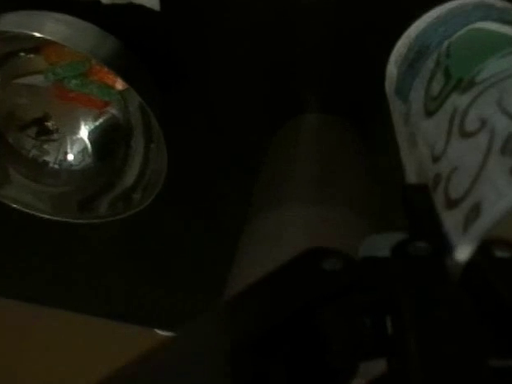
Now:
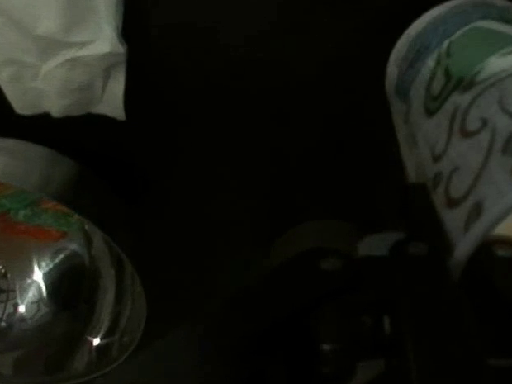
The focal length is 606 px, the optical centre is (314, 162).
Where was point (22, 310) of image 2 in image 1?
[71, 158]
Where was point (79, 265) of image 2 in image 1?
[117, 125]
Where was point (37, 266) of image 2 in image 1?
[84, 124]
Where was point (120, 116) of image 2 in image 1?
[156, 7]
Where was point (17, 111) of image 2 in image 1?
out of view
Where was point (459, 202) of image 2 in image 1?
on the gripper
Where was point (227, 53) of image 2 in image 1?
out of view
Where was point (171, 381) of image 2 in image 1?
on the gripper
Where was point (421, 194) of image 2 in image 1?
on the gripper
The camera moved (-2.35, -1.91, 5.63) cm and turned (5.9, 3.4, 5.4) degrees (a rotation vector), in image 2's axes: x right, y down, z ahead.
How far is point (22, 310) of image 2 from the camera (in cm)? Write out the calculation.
Same point in image 1: (71, 158)
Lens distortion: small
Without the rotation = (71, 158) rotated by (-5.9, -3.4, -5.4) degrees = (30, 247)
Shift in y = 247 - 310 = -63 px
Pixels from centre = 247 - 162 = 85 px
Depth = (focal length * move down - pixels from centre * move ahead) / shift = (606 * (-1.91) - 85 * 5.63) / (-63) = (-1157.46 - 478.55) / (-63) = -1636.01 / (-63) = 26.0 cm
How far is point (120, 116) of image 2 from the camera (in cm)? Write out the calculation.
Same point in image 1: (156, 7)
Lens distortion: small
Without the rotation = (156, 7) rotated by (-5.9, -3.4, -5.4) degrees = (109, 87)
Shift in y = 87 - 116 = -29 px
Pixels from centre = 87 - 162 = -75 px
Depth = (focal length * move down - pixels from centre * move ahead) / shift = (606 * (-1.91) - (-75) * 5.63) / (-29) = (-1157.46 - (-422.25)) / (-29) = -735.21 / (-29) = 25.4 cm
